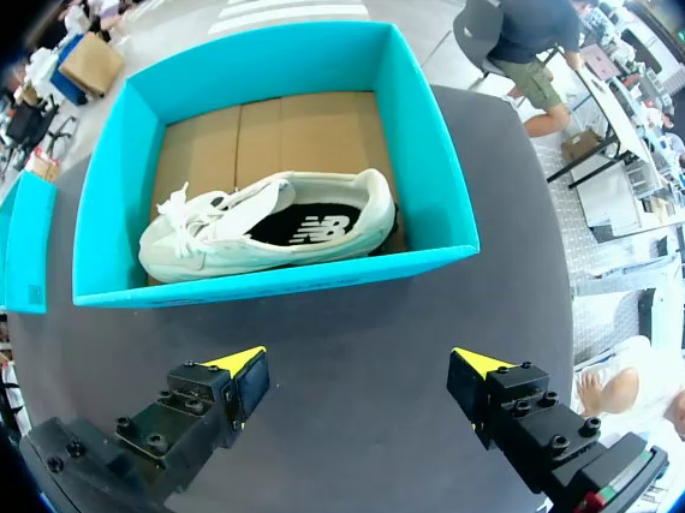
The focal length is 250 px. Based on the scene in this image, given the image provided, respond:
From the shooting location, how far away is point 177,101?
269mm

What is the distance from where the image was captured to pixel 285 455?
249 mm

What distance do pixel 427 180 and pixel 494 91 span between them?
190.7cm

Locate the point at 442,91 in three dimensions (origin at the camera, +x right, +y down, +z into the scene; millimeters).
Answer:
(176, -301, 363)

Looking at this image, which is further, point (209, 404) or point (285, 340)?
point (285, 340)

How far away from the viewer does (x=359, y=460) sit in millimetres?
253

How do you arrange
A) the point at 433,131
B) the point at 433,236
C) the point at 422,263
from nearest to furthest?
1. the point at 422,263
2. the point at 433,131
3. the point at 433,236

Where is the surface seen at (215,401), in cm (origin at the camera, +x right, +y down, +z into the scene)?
(-4.1, 4.5, 6.3)

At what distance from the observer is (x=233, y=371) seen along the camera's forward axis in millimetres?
80

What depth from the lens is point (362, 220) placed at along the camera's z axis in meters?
0.191

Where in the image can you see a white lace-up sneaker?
[264, 239]

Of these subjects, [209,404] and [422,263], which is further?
[422,263]

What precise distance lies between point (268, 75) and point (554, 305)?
22.41 inches

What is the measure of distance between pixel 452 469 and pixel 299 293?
0.348 m

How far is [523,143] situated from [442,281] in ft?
1.106

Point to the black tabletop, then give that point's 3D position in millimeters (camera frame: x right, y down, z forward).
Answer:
[332,471], at (-20, 286, 248)

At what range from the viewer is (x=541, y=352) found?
29.1 centimetres

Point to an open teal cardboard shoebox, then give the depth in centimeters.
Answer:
(284, 275), 15.4 centimeters

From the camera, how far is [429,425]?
26.5cm

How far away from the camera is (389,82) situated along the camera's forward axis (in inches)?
10.48
